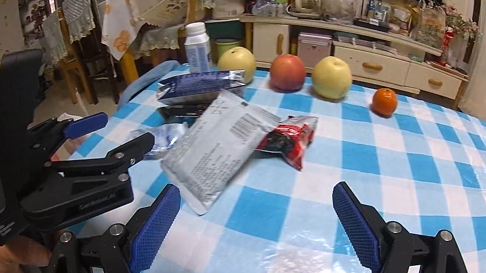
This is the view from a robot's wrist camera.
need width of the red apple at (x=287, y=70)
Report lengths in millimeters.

Maybe 70 millimeters.

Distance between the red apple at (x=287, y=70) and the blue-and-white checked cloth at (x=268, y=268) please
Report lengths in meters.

That's roughly 0.32 meters.

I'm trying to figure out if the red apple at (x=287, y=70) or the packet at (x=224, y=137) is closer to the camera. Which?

Going with the packet.

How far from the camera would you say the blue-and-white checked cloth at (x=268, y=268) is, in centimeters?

Approximately 16 centimeters.

